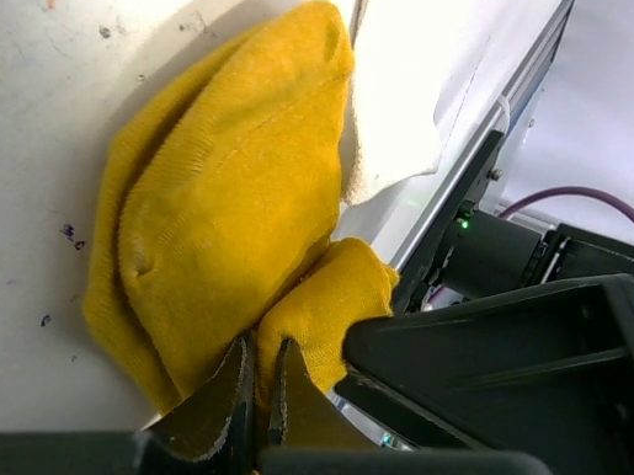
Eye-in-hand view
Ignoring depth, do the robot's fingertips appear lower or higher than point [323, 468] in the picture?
higher
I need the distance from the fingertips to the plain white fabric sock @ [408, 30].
roughly 4.4in
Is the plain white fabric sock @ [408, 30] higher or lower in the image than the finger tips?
higher
